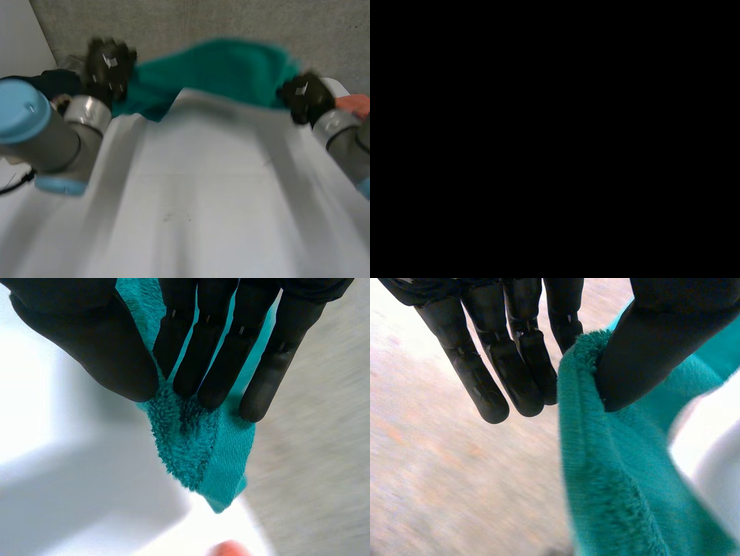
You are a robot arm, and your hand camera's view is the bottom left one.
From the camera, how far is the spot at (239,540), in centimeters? I'd estimate 49.3 cm.
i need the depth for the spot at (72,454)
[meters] Around 0.263 m.
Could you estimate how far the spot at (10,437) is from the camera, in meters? The depth is 0.216 m.
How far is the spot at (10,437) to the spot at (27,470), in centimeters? I'd say 3.7 cm.
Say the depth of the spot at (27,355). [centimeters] The camera is 28.4 cm from the spot at (27,355).
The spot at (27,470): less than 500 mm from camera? yes
